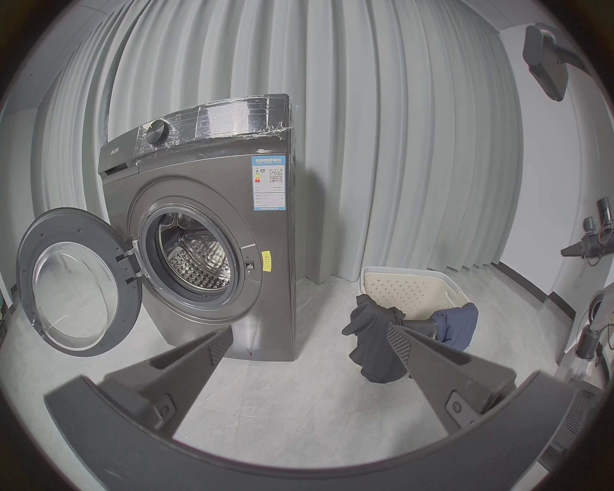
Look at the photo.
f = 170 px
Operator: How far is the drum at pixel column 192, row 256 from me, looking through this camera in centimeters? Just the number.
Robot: 66.0
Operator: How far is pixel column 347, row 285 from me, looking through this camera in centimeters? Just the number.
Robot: 107.8
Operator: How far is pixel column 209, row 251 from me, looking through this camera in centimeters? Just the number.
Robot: 67.5
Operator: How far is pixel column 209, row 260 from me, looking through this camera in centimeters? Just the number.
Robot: 67.0
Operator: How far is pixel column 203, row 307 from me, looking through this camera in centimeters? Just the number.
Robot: 44.5
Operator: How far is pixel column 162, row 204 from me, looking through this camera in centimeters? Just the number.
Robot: 32.4
